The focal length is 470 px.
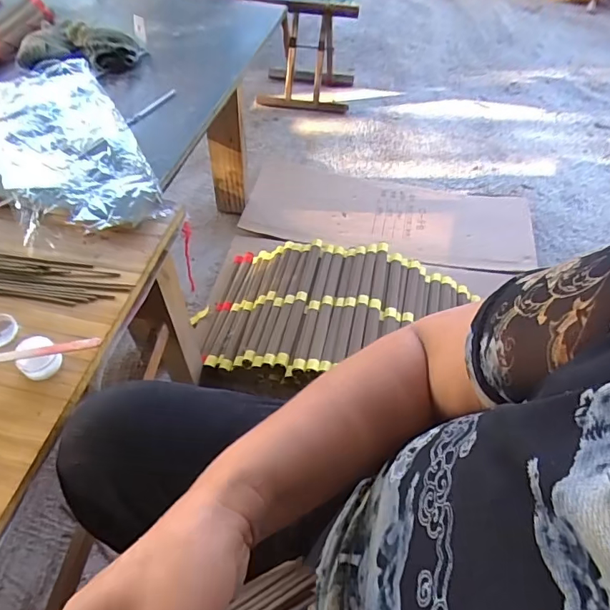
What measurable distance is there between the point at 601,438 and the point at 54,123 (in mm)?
739

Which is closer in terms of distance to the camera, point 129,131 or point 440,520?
point 440,520

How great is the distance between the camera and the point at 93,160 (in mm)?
611

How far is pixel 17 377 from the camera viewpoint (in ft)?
1.425

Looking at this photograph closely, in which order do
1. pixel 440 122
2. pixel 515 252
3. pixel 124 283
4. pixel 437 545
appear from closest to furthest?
pixel 437 545
pixel 124 283
pixel 515 252
pixel 440 122

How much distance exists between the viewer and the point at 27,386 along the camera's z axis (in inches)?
16.99

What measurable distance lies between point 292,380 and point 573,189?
102.7 centimetres

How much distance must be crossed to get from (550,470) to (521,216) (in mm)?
1208

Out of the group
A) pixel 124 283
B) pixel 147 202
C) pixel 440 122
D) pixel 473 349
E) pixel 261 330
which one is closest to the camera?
pixel 473 349

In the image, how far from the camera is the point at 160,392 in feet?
1.371

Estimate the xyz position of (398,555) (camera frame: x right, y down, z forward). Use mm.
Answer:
(43, 116, 212)

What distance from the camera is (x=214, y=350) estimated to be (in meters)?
0.903

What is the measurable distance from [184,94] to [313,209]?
525 mm

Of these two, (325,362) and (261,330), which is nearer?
(325,362)

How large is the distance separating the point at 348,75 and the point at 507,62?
58.4 cm

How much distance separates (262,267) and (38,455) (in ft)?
2.209

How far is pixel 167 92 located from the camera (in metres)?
0.756

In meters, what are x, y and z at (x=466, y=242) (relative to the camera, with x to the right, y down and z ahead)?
(0.398, -0.153, 1.178)

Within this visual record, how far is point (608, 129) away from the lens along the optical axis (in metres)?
1.523

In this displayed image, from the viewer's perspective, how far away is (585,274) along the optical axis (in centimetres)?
22.7

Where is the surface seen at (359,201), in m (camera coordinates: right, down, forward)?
(0.142, -0.271, 1.255)

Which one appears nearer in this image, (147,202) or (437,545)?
(437,545)

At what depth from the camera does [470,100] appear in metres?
1.627
